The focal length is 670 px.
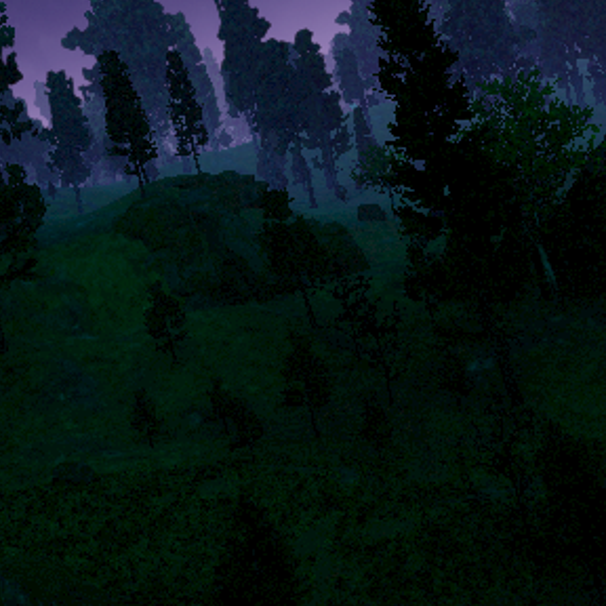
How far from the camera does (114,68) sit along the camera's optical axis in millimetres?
67205

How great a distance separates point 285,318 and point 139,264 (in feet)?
49.9

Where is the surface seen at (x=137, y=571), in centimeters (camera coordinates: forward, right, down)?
(2922, -676, 1040)

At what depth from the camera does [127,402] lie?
46.7 m

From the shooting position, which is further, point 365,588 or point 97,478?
point 97,478

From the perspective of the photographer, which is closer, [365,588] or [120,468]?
[365,588]

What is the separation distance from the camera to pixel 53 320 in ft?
189

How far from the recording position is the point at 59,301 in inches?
2327

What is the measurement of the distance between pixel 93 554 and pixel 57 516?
5.00 meters

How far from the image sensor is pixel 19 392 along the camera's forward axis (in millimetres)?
45660

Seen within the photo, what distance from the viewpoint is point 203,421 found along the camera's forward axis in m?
45.5

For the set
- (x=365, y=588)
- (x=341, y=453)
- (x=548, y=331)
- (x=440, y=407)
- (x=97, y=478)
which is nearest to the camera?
(x=365, y=588)

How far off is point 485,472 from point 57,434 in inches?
964

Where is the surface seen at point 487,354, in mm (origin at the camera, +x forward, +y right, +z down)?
(47384, 11985, 2966)

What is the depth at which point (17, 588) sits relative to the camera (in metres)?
21.0

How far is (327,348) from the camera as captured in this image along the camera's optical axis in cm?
5263

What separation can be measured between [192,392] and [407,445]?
49.9ft

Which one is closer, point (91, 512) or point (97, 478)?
point (91, 512)

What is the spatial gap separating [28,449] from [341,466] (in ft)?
59.0

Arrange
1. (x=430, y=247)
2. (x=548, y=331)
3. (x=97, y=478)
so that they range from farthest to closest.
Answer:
1. (x=430, y=247)
2. (x=548, y=331)
3. (x=97, y=478)

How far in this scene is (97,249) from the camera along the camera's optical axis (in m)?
63.0

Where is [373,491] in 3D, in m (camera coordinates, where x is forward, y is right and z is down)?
(35.30, 3.20, 8.64)

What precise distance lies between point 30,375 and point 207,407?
41.4ft
